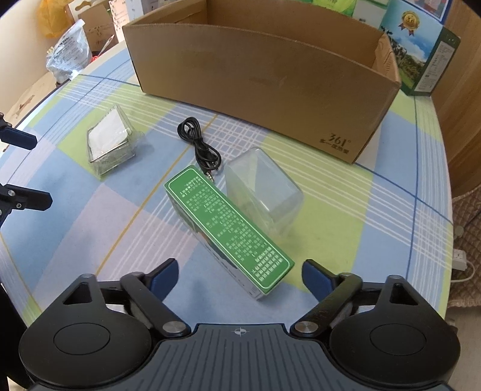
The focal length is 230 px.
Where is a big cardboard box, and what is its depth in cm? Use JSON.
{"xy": [306, 72], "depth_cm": 17.8}
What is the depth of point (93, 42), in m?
0.79
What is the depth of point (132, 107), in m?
0.30
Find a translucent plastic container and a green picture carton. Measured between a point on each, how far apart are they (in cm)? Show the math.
Translucent plastic container: pixel (259, 188), depth ≈ 14.3 cm
Green picture carton: pixel (239, 246), depth ≈ 15.3 cm
Offset across the image ≈ 4.1 cm
Depth offset = 15.3 − 14.3 = 1.0 cm
Straight-line distance = √(offset across the image² + depth offset²) = √(4.1² + 1.0²) = 4.2 cm
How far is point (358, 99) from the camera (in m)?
0.17
